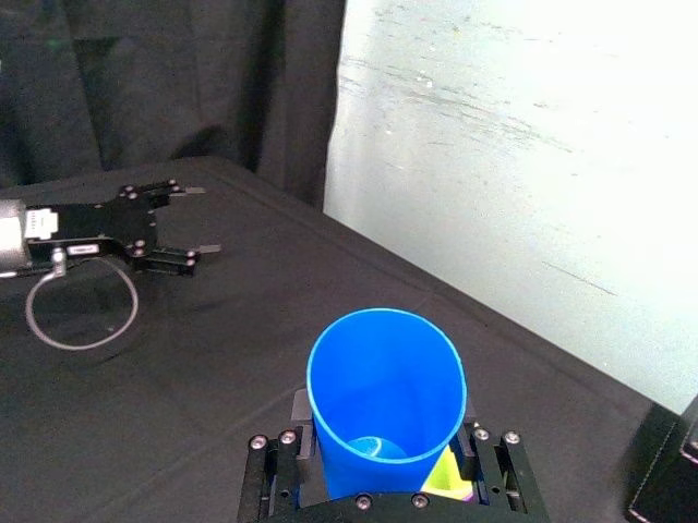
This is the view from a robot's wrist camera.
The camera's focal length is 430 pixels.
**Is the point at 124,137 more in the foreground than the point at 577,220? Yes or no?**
no

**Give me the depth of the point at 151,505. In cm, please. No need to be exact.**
30 cm

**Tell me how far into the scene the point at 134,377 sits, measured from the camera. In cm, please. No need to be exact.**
39 cm

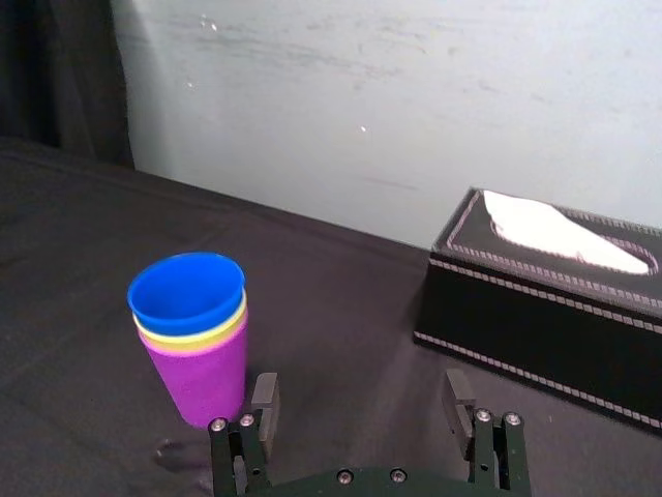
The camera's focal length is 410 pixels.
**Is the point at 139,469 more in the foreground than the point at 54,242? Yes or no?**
yes

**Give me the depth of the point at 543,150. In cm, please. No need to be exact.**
58 cm

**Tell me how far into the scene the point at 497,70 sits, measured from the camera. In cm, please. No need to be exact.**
56 cm

